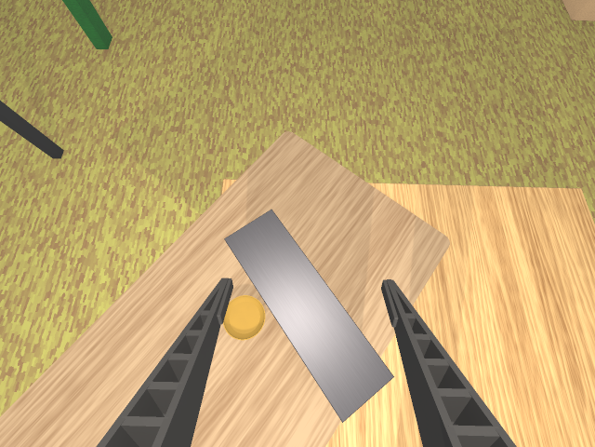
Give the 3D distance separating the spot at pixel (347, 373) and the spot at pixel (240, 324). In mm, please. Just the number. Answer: 215
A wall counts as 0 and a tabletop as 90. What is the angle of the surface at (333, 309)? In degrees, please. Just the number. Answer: 90
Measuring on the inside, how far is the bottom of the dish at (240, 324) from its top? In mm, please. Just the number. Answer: 8
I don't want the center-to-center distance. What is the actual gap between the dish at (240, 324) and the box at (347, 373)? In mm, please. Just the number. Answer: 9
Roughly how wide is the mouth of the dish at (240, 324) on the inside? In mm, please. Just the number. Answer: 65
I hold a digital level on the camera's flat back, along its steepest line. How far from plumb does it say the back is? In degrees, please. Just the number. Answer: 70
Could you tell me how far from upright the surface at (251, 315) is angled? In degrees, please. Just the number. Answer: 90
